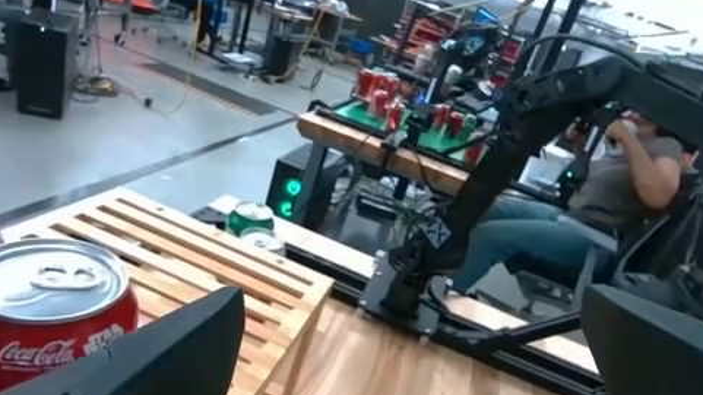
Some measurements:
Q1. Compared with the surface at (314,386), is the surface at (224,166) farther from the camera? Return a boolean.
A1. true

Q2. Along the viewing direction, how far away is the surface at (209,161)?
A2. ~3.24 meters

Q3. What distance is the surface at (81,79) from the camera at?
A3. ~3.81 meters

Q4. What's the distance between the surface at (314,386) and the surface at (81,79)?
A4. ~4.00 meters

